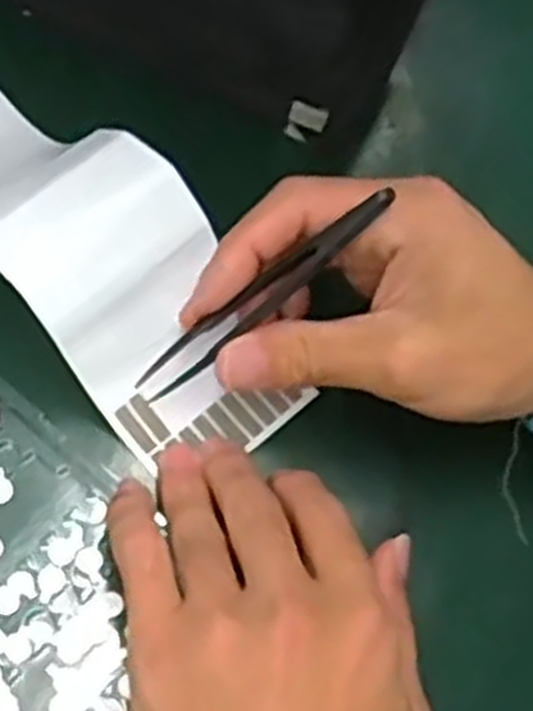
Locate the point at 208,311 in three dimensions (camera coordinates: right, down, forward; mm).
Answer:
(-20, -14, 333)

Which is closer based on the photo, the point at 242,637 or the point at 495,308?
the point at 242,637

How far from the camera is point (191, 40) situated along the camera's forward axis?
1.277ft

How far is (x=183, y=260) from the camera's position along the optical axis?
13.94 inches

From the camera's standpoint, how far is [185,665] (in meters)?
0.265

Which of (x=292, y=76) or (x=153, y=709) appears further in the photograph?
(x=292, y=76)

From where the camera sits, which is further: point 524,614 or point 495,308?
point 524,614

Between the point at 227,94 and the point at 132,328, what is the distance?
11.5 centimetres

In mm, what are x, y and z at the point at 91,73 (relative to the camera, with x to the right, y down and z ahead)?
(-72, -115, 409)

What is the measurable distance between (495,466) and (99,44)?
22.9 centimetres

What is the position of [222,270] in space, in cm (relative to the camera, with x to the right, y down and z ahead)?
(-1.5, -2.7, 32.5)

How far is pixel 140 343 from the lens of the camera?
1.165 feet

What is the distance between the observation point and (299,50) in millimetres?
395

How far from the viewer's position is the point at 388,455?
36.7 cm

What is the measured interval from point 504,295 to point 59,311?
0.152 metres

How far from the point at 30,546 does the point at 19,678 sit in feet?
0.146

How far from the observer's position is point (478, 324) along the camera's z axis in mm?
319

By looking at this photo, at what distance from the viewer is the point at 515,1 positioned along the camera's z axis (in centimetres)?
52.1

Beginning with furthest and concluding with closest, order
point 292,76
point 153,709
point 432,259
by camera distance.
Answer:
1. point 292,76
2. point 432,259
3. point 153,709

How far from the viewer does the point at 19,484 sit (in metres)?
0.340

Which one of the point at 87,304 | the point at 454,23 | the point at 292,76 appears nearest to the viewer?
the point at 87,304

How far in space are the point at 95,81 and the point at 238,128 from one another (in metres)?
0.063

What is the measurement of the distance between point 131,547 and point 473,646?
134mm
